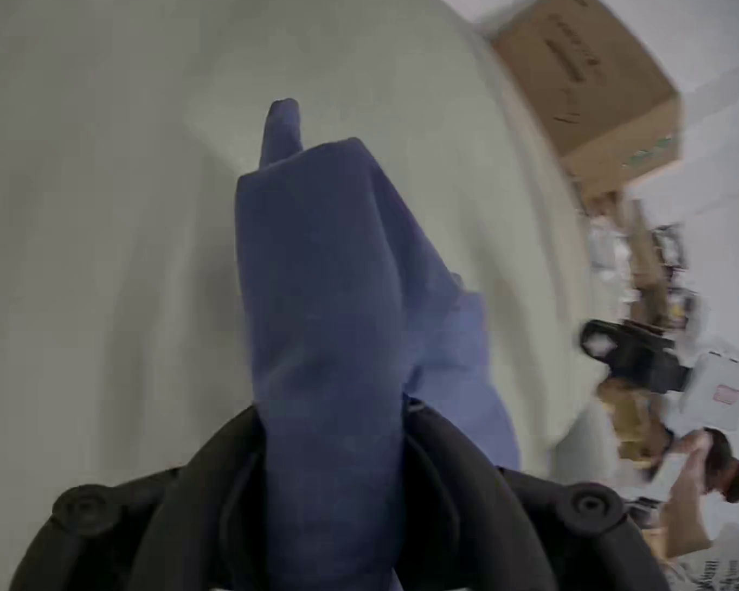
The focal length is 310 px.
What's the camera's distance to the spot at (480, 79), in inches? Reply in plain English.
The camera is 19.7in from the spot at (480, 79).
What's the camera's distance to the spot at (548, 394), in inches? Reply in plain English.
The camera is 13.1in from the spot at (548, 394).
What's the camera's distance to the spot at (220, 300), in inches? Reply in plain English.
The camera is 5.4in from the spot at (220, 300).
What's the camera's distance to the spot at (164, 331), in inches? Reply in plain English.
The camera is 4.7in from the spot at (164, 331).
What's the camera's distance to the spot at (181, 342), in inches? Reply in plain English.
The camera is 4.8in from the spot at (181, 342).
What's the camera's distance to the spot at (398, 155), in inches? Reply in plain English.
The camera is 9.8in from the spot at (398, 155).
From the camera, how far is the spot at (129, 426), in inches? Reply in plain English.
I'd estimate 4.0in.
